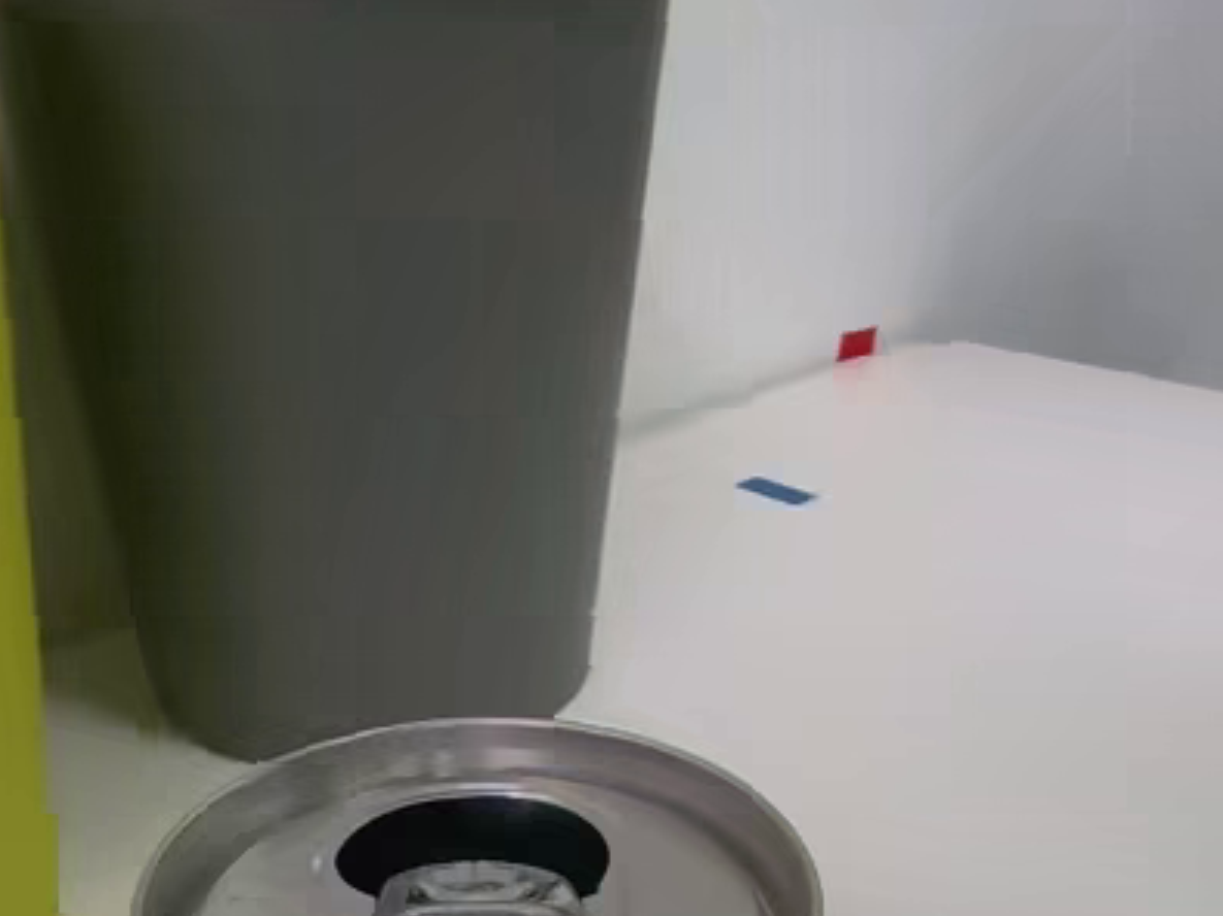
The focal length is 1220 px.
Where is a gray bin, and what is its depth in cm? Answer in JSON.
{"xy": [348, 329], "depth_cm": 30.8}
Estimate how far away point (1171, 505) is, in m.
0.568
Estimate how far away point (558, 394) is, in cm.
35.1
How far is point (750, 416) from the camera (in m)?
0.701
